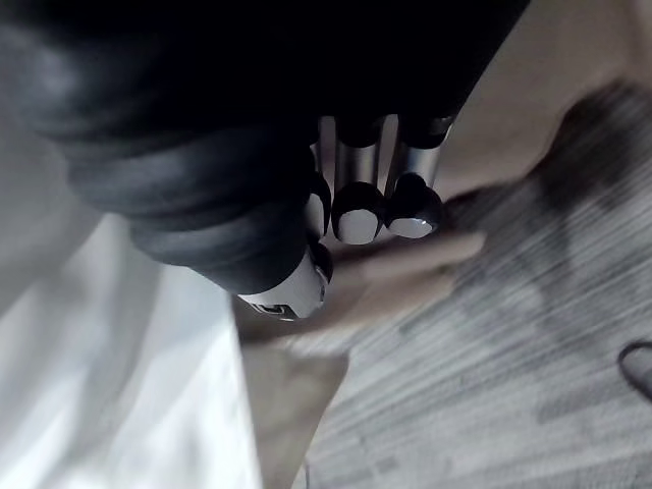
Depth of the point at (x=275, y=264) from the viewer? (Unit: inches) about 3.1 inches
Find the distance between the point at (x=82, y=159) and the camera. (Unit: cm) about 4.8 centimeters
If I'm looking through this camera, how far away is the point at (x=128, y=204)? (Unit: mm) about 54 millimeters
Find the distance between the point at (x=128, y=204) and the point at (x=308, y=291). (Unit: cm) about 5.9 centimeters
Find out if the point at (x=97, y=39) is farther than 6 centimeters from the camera no
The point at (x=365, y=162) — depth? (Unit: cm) about 12.3 centimeters
